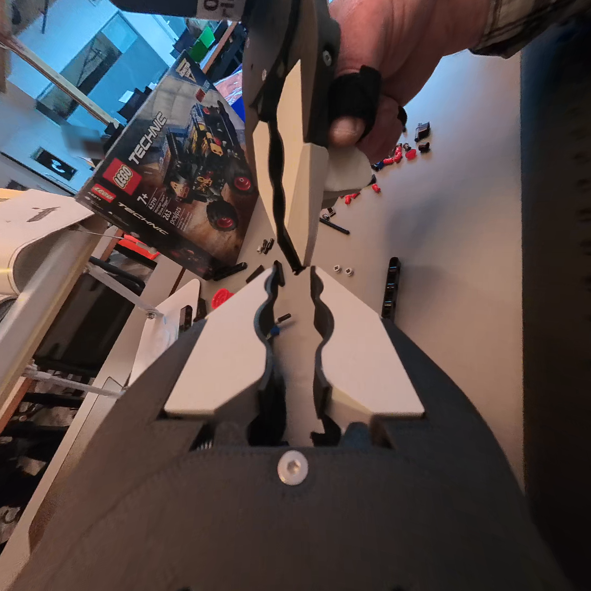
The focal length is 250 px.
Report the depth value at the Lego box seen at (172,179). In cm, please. ~31.9 centimeters
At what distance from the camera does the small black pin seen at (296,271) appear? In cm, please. ~15.9 centimeters
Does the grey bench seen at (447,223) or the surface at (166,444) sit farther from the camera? The grey bench seen at (447,223)
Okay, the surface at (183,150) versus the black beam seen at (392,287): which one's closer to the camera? The black beam seen at (392,287)
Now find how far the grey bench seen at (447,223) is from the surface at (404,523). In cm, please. ~22.0 centimeters
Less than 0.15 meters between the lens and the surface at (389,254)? Nope
